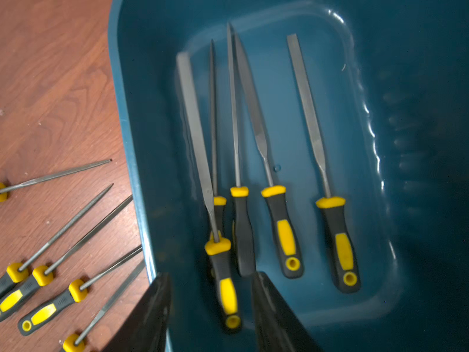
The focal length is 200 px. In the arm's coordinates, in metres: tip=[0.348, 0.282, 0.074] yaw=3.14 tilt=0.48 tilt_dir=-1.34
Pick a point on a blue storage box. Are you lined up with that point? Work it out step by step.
Blue storage box: pixel (402, 61)
Where the gripper would land: (223, 253)
Error right in the image ≈ 0.102 m
Error up in the image ≈ 0.111 m
Image right, in the arm's axes = (cos(yaw), sin(yaw)) = (cos(3.14), sin(3.14)) = (-1.000, 0.002)
Image up, in the arm's axes = (-sin(yaw), cos(yaw)) = (-0.002, -1.000)
Move = error right × image right + error up × image up = 0.102 × (-1.000, 0.002) + 0.111 × (-0.002, -1.000) = (-0.102, -0.111) m
New position = tip + move = (0.348, 0.282) + (-0.102, -0.111) = (0.246, 0.171) m
Length of the move = √((-0.102)² + (-0.111)²) = 0.151 m
Lined up (within 0.02 m)? 0.151 ≥ 0.02, so no
